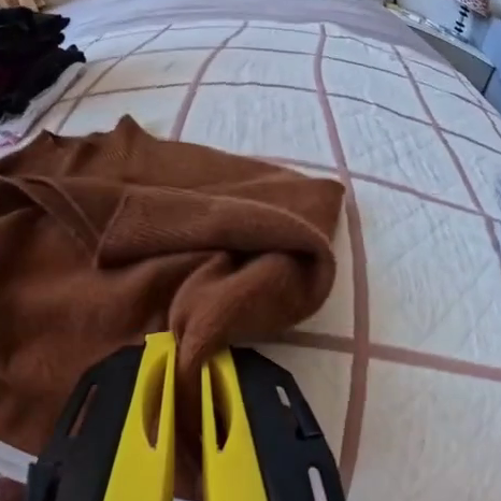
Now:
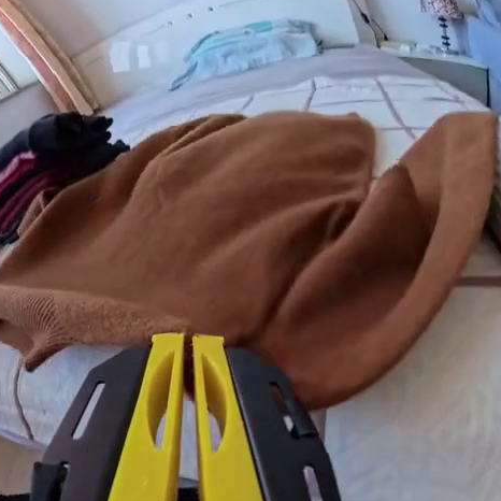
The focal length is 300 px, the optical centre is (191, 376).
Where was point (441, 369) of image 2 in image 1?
[451, 461]
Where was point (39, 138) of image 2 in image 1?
out of view
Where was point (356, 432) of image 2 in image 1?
out of view
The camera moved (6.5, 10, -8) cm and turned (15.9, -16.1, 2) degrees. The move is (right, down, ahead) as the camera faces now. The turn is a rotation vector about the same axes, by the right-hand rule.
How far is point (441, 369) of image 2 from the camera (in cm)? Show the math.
In image 1: (451, 461)
Lens distortion: too large to triangulate
Depth ≈ 16.9 cm
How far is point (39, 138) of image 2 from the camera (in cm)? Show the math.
In image 1: out of view, so can't triangulate
Depth ≈ 41.3 cm
